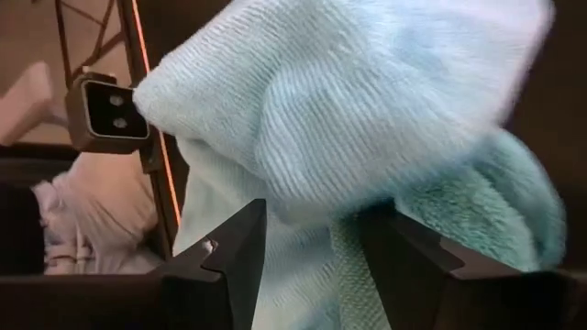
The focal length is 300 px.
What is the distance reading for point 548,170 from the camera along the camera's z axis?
4.61 inches

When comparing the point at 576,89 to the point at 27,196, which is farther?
the point at 27,196

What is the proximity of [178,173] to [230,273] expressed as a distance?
174 millimetres

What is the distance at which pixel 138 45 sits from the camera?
0.826ft

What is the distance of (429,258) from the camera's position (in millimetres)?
64

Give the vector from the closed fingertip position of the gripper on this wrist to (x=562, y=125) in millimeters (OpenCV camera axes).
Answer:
(95, -34, 6)

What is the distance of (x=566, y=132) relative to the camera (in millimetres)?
115

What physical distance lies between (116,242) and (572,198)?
2.252ft

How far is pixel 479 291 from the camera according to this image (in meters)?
0.050

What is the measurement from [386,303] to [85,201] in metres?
0.670

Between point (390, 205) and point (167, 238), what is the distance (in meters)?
0.182

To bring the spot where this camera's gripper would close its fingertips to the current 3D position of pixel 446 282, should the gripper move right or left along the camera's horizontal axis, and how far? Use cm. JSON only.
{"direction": "right", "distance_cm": 2.0}

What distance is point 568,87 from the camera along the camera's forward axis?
11.5 centimetres

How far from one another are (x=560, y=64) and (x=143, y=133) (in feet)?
0.789

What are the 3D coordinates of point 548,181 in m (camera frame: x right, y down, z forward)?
(0.101, 0.007, 0.116)

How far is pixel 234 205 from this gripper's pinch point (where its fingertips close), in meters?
0.043

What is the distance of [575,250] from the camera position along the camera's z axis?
113 mm

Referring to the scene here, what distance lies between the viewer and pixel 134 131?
0.215 meters

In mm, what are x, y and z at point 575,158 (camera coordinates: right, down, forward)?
(109, -3, 113)

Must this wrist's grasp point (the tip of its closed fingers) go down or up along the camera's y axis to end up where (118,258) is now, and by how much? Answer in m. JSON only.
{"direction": "down", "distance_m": 0.171}

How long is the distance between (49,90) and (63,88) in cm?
156.8

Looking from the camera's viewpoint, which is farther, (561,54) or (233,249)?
(561,54)

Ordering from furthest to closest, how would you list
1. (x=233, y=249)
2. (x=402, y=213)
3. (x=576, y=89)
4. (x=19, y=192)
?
1. (x=19, y=192)
2. (x=576, y=89)
3. (x=402, y=213)
4. (x=233, y=249)

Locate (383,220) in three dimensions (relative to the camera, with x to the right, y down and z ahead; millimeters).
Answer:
(26, 16, 86)

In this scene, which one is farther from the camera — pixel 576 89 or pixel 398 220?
pixel 576 89

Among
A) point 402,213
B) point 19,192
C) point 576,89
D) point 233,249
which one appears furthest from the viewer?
point 19,192

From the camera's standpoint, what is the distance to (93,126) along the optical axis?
0.194 m
